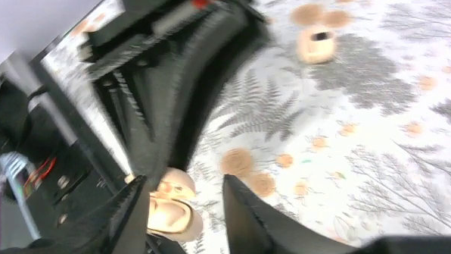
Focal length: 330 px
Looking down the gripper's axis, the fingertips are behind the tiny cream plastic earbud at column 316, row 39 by 27.7 centimetres.
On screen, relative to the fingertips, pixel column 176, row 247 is lower.
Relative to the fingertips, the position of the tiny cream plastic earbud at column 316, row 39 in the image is higher.
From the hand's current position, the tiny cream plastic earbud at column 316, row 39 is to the right.
